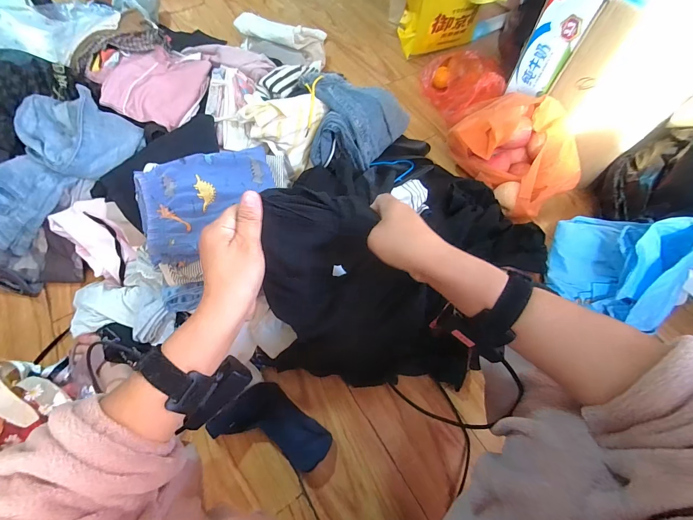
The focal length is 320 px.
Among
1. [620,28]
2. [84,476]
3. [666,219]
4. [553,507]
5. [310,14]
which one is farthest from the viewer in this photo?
[310,14]

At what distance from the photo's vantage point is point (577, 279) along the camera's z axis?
680mm

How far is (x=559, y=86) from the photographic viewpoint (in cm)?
79.2

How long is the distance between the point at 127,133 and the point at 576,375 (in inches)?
34.40

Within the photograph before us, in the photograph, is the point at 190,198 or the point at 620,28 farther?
the point at 620,28

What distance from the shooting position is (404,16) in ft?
3.778

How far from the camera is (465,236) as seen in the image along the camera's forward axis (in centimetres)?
64.1

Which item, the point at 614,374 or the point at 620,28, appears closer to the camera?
the point at 614,374

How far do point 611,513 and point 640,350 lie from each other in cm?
10.5

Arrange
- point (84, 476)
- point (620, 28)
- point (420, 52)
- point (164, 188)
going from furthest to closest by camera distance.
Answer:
1. point (420, 52)
2. point (620, 28)
3. point (164, 188)
4. point (84, 476)

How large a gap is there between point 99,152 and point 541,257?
3.130ft

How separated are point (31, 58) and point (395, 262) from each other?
3.379ft

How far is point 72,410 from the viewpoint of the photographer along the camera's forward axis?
0.238m

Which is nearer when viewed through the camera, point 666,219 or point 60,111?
point 666,219

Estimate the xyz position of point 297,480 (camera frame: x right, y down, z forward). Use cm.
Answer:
(-8.3, 37.2, 54.1)

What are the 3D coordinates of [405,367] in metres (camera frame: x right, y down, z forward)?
(0.107, 0.196, 0.584)

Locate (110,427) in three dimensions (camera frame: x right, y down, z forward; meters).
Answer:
(-0.171, 0.122, 0.233)

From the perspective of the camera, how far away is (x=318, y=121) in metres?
0.686

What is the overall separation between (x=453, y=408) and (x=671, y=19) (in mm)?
929

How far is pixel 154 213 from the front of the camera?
1.549 ft

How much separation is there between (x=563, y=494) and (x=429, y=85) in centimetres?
102.4

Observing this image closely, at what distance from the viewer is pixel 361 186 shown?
2.050 feet

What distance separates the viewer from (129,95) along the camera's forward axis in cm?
71.7
